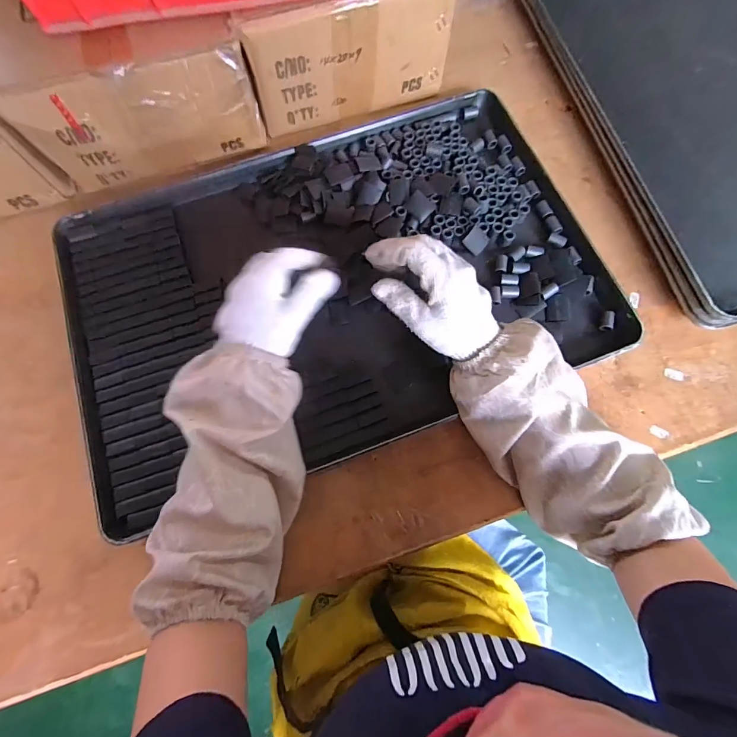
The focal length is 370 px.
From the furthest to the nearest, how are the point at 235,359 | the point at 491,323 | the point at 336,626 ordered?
the point at 336,626
the point at 491,323
the point at 235,359

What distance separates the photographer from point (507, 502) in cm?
37.9

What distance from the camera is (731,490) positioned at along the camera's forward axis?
1115 mm

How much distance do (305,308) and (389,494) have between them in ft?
0.682

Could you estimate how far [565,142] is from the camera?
507mm

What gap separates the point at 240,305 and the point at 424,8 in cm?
39.7

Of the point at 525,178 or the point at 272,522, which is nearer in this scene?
the point at 272,522

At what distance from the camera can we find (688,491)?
1122mm

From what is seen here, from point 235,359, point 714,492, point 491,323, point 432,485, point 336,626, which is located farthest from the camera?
point 714,492

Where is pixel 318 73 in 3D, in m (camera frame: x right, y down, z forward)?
(-0.060, -0.352, 0.442)

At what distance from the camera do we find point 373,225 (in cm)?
45.2

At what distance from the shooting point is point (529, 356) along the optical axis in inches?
12.32

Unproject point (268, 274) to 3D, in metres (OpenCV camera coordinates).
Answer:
(-0.090, -0.085, 0.334)

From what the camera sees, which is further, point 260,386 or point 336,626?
point 336,626

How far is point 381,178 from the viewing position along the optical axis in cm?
46.6

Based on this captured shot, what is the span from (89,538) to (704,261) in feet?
2.649

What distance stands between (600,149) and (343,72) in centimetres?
34.1

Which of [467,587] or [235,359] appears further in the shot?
[467,587]

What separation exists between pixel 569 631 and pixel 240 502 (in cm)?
106.8

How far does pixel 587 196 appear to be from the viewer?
495 mm

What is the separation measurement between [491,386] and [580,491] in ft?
0.408

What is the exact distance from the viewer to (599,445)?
327 mm

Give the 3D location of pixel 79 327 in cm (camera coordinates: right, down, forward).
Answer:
(-32.4, -4.6, 41.4)
